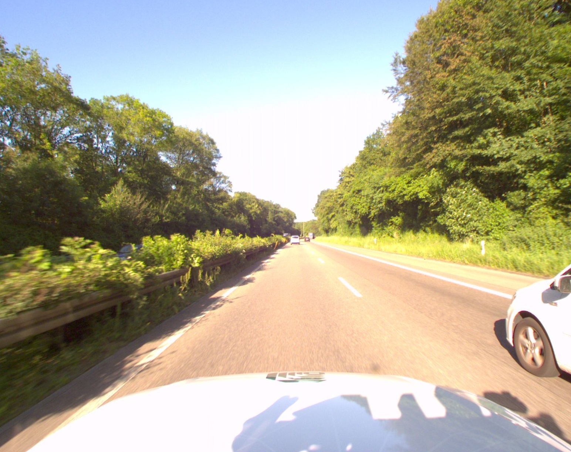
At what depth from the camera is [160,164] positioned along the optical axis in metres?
61.7

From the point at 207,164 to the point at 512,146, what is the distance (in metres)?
59.2

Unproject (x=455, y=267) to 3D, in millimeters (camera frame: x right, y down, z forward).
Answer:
(7484, 1817, 15630)

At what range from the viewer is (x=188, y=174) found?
76488mm

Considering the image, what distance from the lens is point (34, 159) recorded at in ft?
96.8

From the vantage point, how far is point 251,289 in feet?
33.4

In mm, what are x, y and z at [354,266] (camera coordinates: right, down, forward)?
(3411, 1980, 17537)

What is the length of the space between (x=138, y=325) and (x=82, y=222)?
1288 inches

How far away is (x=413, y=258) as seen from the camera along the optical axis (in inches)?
854

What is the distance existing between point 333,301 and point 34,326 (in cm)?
570

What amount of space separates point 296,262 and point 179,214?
4006 cm

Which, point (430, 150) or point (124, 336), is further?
point (430, 150)

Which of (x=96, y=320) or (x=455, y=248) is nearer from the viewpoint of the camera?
(x=96, y=320)

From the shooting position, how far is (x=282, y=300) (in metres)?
8.43

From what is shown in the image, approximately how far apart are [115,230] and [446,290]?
3655 centimetres

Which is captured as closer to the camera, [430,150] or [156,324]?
[156,324]

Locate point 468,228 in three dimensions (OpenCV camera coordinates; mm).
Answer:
(11754, 190, 22792)

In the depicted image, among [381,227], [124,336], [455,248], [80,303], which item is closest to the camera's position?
[80,303]

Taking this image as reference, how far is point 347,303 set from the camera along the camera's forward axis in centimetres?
800

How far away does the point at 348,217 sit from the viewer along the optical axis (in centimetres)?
6822

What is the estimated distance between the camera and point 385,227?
46692 mm

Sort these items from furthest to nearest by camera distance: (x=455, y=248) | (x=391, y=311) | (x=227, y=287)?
(x=455, y=248), (x=227, y=287), (x=391, y=311)

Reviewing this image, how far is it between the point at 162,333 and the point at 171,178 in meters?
75.1
